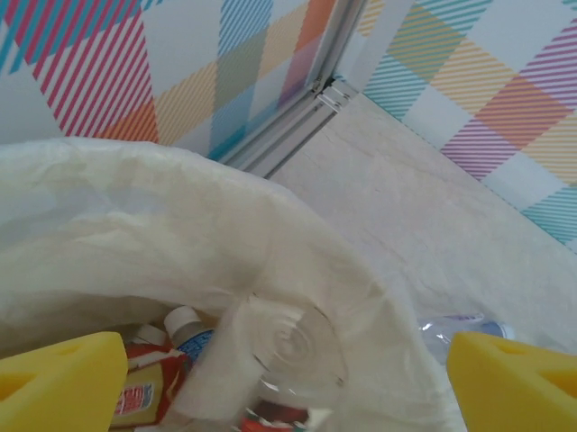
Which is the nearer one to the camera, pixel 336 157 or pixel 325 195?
pixel 325 195

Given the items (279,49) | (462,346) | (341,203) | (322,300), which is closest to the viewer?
(462,346)

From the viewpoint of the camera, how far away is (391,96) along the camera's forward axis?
618 mm

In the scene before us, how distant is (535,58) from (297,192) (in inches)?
14.02

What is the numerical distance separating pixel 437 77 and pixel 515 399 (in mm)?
577

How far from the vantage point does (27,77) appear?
214 mm

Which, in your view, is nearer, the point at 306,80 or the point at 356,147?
the point at 356,147

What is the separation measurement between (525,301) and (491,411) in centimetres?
54.8

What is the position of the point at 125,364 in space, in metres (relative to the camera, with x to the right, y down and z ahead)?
(-0.043, 0.040, 0.096)

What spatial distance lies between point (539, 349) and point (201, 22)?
33.3 centimetres

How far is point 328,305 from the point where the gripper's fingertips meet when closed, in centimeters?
9.4

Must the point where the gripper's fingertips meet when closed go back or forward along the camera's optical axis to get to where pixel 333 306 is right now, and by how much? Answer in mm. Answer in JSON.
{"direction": "forward", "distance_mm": 88}

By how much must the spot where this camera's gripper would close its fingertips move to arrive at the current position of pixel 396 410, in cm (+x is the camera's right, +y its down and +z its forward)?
(4.9, 5.1, 6.2)

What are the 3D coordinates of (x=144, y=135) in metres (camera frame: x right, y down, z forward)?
(-0.140, -0.083, 0.355)

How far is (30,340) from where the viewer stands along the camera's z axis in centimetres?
24.2

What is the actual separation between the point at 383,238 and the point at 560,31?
329mm

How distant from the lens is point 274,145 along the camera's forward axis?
561 mm

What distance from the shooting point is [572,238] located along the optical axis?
1.909ft

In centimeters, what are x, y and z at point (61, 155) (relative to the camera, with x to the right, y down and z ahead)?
(-9.1, -2.6, 14.4)

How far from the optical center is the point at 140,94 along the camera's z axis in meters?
0.309

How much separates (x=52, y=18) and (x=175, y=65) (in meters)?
0.125

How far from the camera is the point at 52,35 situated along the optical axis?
0.687ft

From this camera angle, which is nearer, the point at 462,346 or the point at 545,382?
the point at 545,382

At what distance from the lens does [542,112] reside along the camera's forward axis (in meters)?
0.491

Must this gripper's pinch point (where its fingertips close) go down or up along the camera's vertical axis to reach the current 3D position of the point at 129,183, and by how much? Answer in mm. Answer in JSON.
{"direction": "up", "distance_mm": 51}

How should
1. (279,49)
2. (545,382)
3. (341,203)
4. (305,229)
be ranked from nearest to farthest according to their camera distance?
(545,382) < (305,229) < (279,49) < (341,203)

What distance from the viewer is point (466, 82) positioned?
526 millimetres
